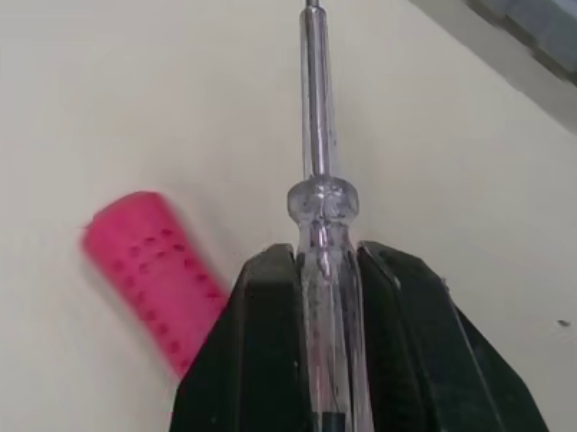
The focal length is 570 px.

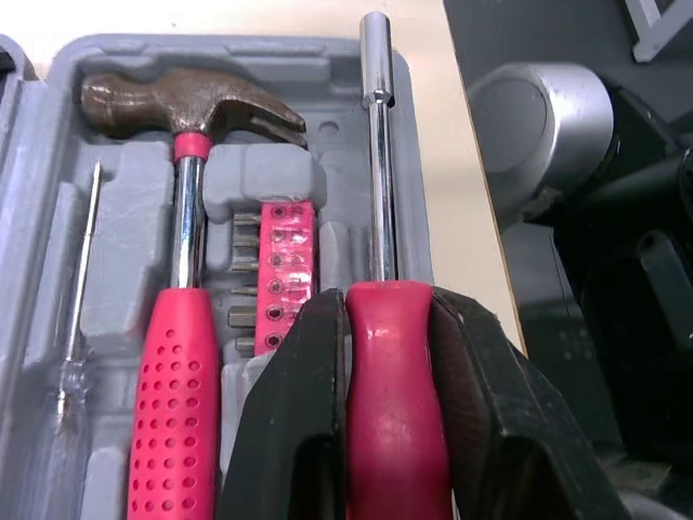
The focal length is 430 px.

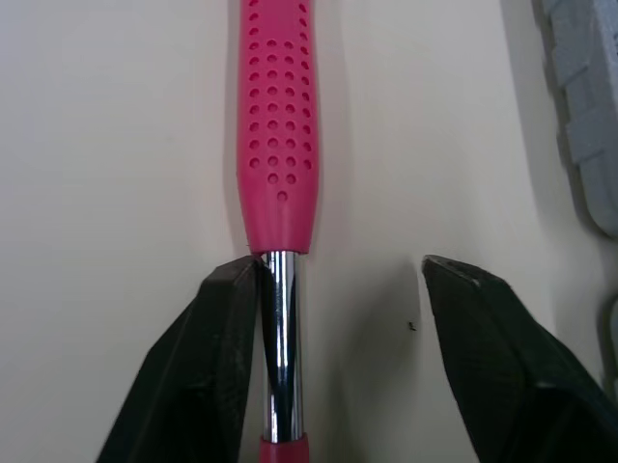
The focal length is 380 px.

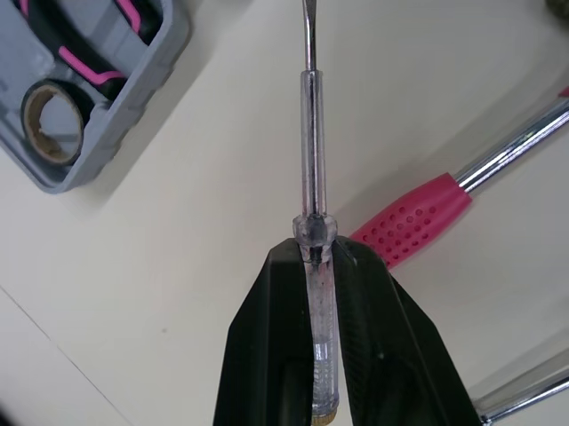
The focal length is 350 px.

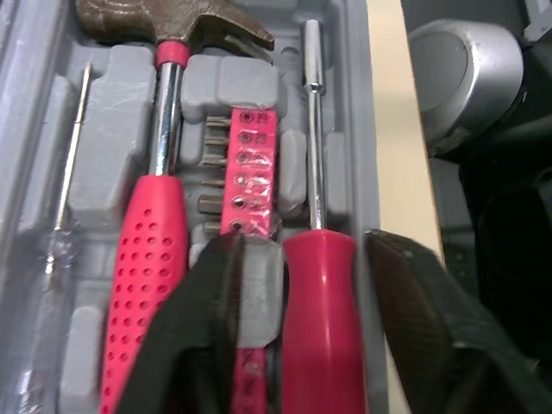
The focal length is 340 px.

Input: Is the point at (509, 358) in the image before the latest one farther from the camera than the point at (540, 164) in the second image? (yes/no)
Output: no
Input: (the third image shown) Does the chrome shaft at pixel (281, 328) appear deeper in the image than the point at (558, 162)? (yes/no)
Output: no
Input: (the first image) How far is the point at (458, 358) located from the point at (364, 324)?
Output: 20 mm
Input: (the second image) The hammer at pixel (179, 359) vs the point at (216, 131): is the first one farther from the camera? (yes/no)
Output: no
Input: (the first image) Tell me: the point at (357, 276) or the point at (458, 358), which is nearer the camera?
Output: the point at (458, 358)
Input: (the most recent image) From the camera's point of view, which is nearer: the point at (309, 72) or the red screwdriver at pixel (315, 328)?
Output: the red screwdriver at pixel (315, 328)
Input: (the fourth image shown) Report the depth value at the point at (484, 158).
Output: 132 mm
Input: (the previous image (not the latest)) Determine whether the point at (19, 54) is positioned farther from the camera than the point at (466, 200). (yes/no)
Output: yes
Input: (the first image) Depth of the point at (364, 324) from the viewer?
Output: 84 mm
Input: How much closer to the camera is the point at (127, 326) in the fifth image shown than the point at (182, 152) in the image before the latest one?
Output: 77 mm
